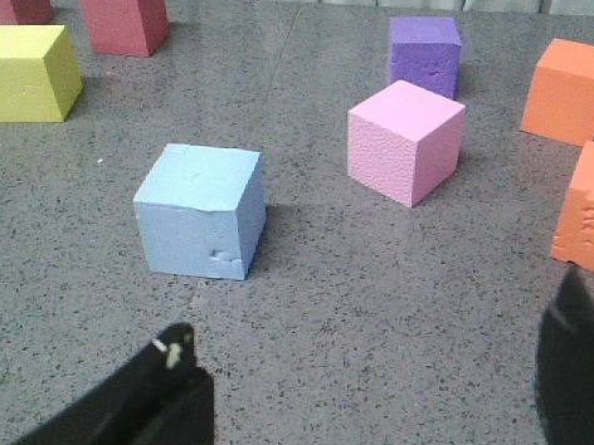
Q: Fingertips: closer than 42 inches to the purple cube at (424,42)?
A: Yes.
